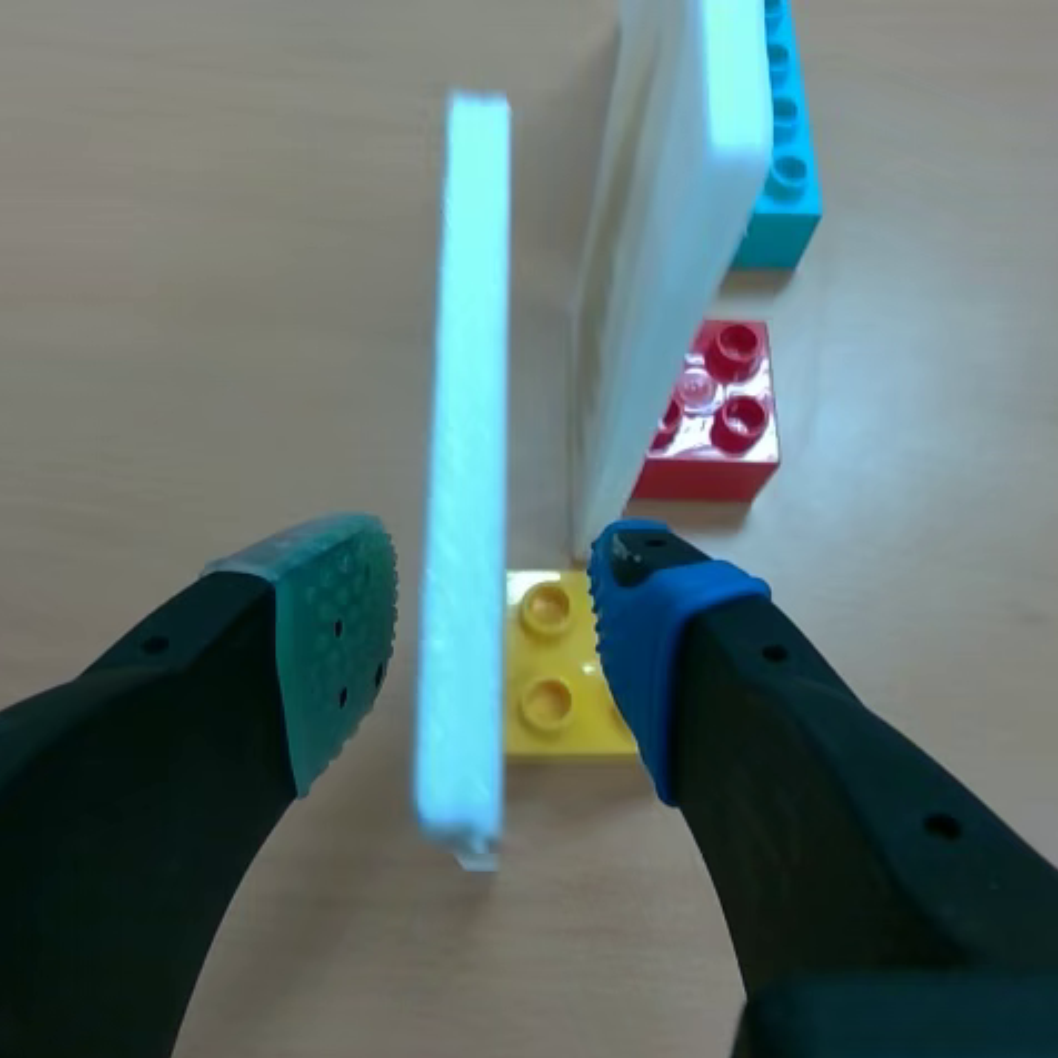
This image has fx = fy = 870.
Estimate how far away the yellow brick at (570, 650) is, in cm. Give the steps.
Actual size ~ 3.4 cm
Edge pixels: (570, 570), (570, 756)
Apparent size = 756 - 570 = 186 px
Distance from the camera = focal length * actual size / apparent size = 870 * 3.4 / 186 = 15.9 cm
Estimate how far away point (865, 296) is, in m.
0.204
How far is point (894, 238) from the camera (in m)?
0.210
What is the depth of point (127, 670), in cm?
8.0
